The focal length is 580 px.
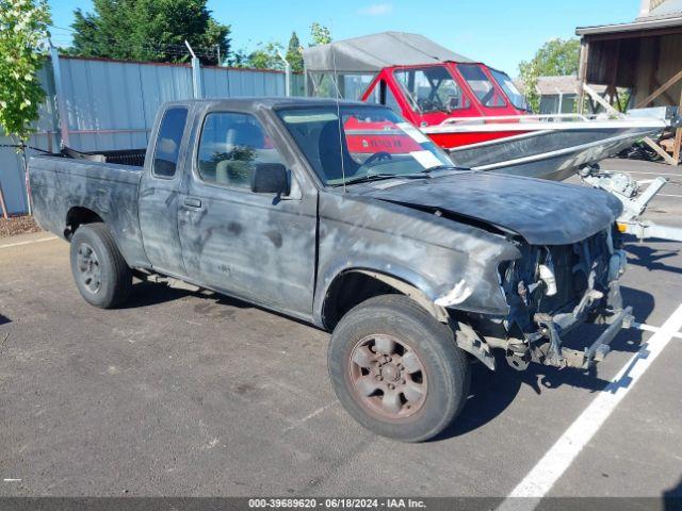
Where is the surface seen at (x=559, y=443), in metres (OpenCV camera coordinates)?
(1.30, 1.12, 3.44)

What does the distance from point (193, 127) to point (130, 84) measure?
839 centimetres

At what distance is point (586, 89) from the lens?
18.8m

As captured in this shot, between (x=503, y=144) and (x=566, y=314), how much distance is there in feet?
18.5

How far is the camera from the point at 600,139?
307 inches

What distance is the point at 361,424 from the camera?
357 cm

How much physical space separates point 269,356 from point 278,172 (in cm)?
162

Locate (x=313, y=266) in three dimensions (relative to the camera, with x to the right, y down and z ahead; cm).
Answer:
(-18, 7, 375)

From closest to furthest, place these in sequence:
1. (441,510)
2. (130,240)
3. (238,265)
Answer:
1. (441,510)
2. (238,265)
3. (130,240)

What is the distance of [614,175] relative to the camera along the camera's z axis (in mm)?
6664

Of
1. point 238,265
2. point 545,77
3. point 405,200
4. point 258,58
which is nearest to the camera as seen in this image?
point 405,200

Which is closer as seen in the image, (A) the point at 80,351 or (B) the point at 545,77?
(A) the point at 80,351

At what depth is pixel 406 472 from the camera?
317 cm

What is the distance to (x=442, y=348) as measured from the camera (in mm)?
3152

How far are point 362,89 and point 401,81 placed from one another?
84.6 inches

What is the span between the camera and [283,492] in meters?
3.01

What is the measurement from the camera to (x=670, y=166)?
17812mm

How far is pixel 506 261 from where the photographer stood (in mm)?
3074

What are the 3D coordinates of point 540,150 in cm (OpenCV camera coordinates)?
(289, -152, 838)

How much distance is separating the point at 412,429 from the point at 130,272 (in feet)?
11.0

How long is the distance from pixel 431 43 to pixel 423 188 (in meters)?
10.6

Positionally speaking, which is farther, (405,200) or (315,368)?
(315,368)

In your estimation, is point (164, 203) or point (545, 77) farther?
point (545, 77)
